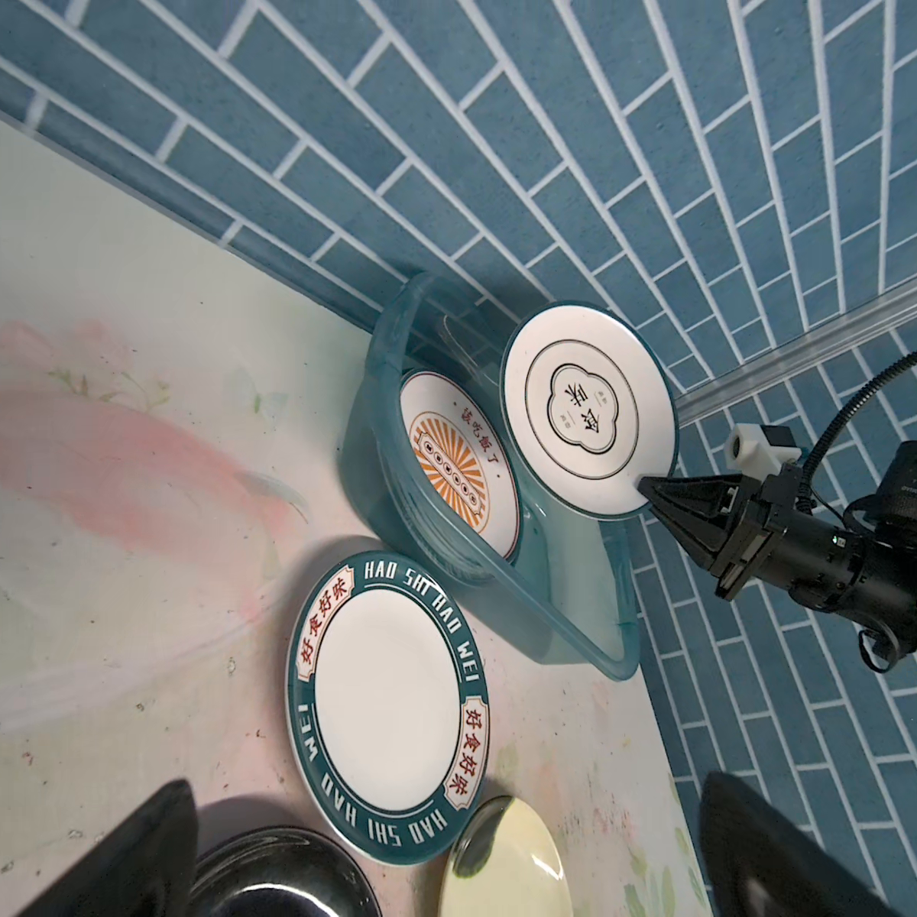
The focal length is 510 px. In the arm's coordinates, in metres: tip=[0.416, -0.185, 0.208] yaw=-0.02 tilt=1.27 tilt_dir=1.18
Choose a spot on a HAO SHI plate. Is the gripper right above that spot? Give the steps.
HAO SHI plate: at (387, 685)
Going straight down, the gripper lands at: (53, 859)
Offset right in the picture ≈ 0.164 m
Offset up in the picture ≈ 0.099 m
Picture right, in the arm's axes = (cos(yaw), sin(yaw)) = (cos(-0.02), sin(-0.02)) = (1.000, -0.020)
Picture up, in the arm's axes = (-sin(yaw), cos(yaw)) = (0.020, 1.000)
Move = offset right × picture right + offset up × picture up = 0.164 × (1.000, -0.020) + 0.099 × (0.020, 1.000) = (0.166, 0.096) m
New position = tip + move = (0.416, -0.185) + (0.166, 0.096) = (0.582, -0.089) m
Distance to move = √(0.166² + 0.096²) = 0.192 m
Lined up (within 0.02 m)? 0.192 ≥ 0.02, so no
